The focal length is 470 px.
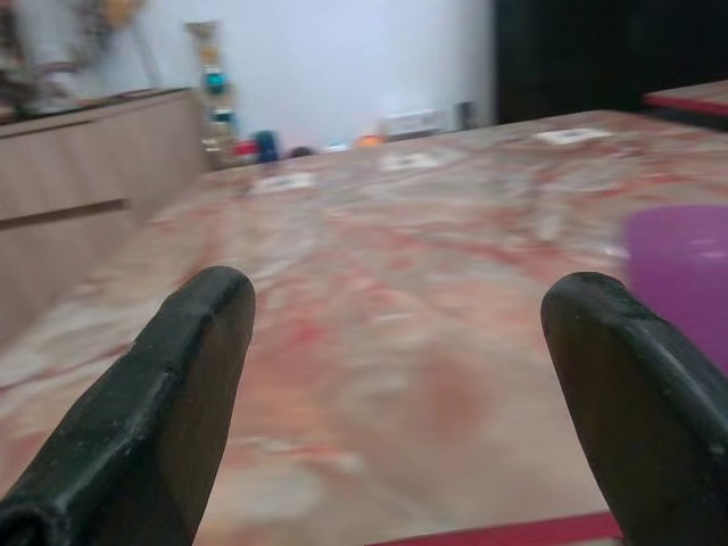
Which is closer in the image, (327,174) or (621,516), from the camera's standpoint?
(621,516)

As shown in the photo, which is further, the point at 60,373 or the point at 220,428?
the point at 60,373

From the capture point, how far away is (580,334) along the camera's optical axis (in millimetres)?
87

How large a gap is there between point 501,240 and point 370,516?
30.6 cm

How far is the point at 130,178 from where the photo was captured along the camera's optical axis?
90.9 cm

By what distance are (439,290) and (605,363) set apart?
29.7cm

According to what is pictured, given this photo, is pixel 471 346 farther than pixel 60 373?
No

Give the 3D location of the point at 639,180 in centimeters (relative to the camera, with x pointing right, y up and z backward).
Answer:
(32.8, 10.6, -53.7)

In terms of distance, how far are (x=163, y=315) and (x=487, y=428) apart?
0.20 meters

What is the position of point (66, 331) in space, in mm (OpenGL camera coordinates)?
(-268, -56, -413)

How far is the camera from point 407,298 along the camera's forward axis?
369mm

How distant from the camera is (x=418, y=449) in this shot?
9.15 inches

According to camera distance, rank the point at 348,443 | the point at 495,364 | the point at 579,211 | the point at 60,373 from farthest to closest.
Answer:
the point at 579,211 → the point at 60,373 → the point at 495,364 → the point at 348,443

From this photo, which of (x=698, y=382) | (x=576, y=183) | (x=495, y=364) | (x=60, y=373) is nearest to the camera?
(x=698, y=382)

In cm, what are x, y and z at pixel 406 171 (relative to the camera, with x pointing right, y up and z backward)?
(7.0, 15.9, -74.0)

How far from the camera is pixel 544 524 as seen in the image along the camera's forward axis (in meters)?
0.19

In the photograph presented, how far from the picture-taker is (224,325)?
83 mm

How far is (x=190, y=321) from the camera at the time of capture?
75 mm

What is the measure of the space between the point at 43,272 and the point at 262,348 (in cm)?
85.0

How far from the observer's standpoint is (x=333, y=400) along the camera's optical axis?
0.28 meters

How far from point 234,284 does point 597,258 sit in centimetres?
36.3

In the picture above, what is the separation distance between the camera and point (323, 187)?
0.73 meters

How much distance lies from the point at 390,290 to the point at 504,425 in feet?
0.56
